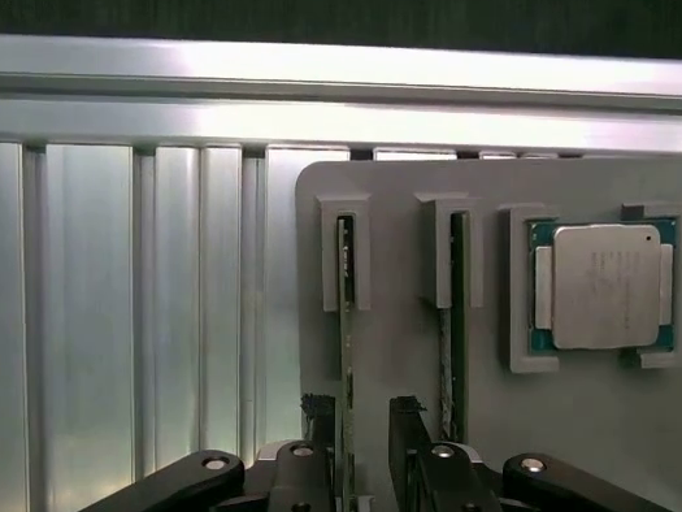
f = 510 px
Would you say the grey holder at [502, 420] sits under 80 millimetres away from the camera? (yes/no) No.
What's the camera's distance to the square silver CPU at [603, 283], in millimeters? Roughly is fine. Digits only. 173
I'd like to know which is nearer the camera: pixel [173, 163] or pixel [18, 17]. pixel [173, 163]
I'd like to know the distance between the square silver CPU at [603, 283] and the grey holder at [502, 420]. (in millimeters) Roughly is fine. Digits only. 61
